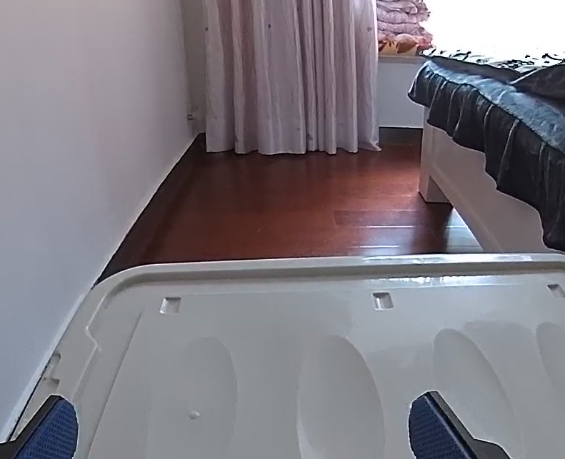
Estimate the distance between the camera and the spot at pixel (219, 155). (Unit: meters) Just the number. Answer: 2.026
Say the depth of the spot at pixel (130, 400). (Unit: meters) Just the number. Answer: 0.331
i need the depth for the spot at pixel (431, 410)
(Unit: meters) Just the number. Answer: 0.089
